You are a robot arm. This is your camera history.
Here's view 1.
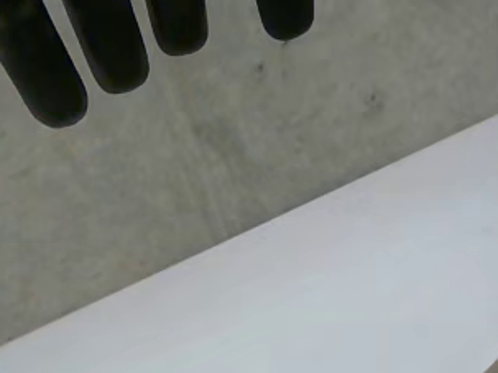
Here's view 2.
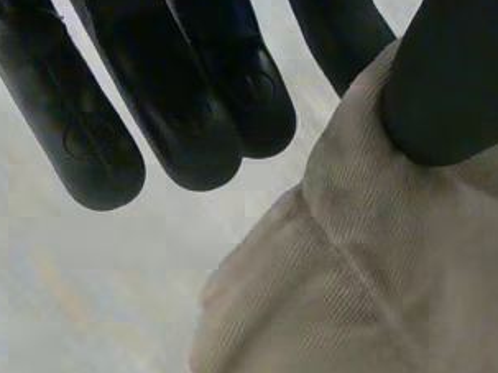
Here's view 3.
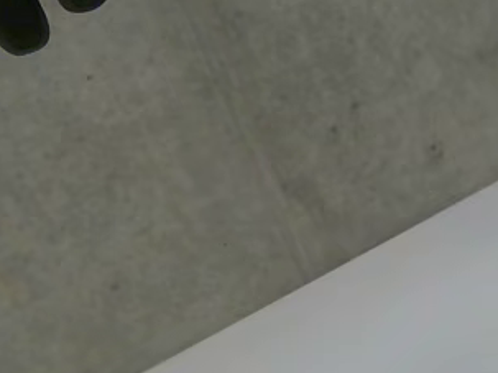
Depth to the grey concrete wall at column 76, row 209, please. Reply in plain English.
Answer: 69.9 cm.
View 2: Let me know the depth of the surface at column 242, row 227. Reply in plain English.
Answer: Roughly 77.7 cm.
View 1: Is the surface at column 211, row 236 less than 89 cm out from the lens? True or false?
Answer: True
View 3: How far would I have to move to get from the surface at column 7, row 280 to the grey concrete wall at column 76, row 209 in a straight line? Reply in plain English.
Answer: About 10.2 cm apart.
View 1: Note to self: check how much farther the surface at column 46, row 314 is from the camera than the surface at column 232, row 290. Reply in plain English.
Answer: By about 8.3 cm.
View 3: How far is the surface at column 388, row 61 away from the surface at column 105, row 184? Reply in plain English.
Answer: Roughly 36.9 cm.
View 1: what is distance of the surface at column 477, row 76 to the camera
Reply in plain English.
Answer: Somewhere near 75.5 cm.
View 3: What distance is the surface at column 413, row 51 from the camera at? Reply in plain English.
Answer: It's 79.7 cm away.
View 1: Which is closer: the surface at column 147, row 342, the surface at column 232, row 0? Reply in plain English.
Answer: The surface at column 147, row 342 is in front.
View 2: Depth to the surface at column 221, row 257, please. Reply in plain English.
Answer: Looks like 76.7 cm.
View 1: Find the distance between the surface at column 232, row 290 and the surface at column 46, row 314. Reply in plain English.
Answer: Estimated: 20.1 cm.
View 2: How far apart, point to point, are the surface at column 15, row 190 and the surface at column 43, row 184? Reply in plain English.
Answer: They're about 3.4 cm apart.
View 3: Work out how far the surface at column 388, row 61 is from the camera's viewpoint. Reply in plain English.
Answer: Approximately 78.9 cm.
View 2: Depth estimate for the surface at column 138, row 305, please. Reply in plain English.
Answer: 75.3 cm.
